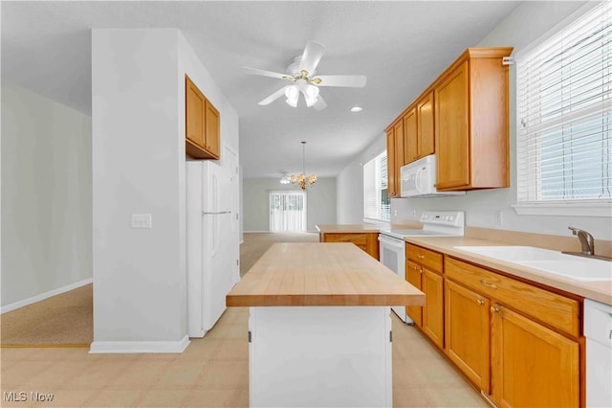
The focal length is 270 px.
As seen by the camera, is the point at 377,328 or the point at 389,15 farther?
the point at 389,15

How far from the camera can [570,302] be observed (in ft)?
3.42

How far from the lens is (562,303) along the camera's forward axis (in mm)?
1072

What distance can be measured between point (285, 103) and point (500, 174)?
2.79 metres

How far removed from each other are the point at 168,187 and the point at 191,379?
1.48 m

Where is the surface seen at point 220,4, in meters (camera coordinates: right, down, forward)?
(-0.63, -1.47, 2.02)

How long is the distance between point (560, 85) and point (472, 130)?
0.53m

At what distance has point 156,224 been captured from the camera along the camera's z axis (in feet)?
7.60

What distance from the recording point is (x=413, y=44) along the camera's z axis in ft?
8.21

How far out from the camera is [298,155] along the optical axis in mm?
7609

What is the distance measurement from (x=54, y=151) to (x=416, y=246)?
15.8 ft

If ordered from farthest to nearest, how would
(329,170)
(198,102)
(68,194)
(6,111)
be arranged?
(329,170) > (68,194) > (6,111) > (198,102)

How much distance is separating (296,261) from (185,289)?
145cm

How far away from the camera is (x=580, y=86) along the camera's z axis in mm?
1608

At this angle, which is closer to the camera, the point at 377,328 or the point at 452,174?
the point at 377,328

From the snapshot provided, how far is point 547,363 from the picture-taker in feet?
3.78

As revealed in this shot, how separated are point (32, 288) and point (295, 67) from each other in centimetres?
420

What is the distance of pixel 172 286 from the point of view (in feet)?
7.57

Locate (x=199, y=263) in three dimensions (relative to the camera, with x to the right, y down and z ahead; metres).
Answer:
(-0.99, 0.55, 2.54)

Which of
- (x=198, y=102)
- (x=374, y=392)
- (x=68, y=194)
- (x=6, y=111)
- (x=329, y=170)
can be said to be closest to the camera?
(x=374, y=392)

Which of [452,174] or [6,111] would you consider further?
[6,111]

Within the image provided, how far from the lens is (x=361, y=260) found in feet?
5.10

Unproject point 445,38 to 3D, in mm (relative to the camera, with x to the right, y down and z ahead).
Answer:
(1227, -1454, 2418)
